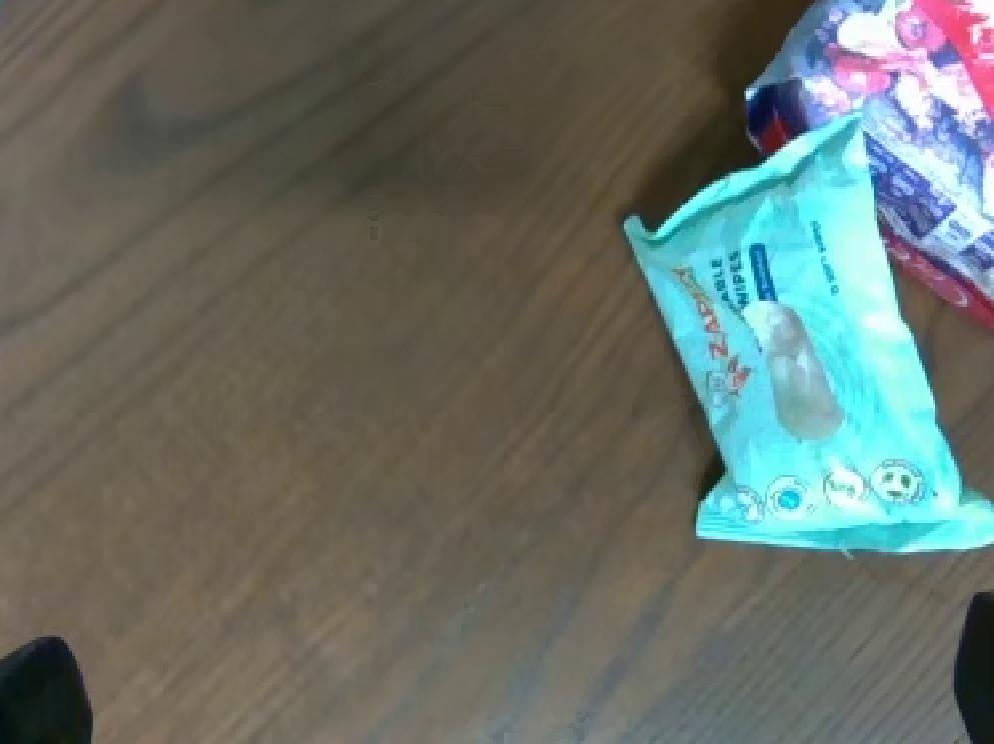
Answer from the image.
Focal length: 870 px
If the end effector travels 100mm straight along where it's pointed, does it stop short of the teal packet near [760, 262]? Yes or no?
yes
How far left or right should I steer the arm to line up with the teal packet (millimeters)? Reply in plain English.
It's 76mm right.
